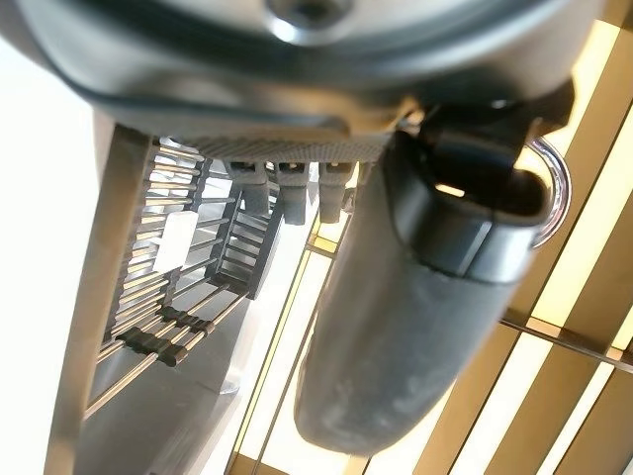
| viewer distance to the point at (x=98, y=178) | 8 centimetres. |
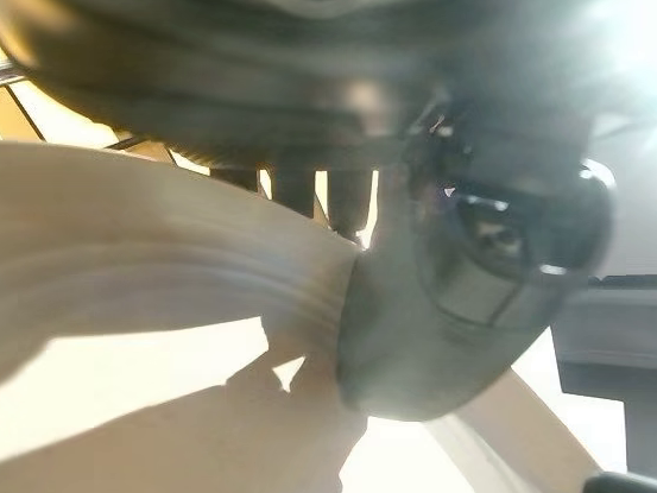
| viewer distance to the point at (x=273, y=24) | 5 centimetres. |
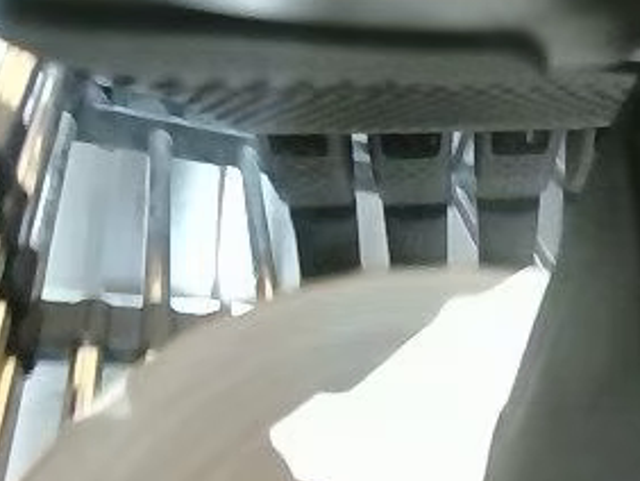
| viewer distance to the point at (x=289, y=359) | 15 centimetres. |
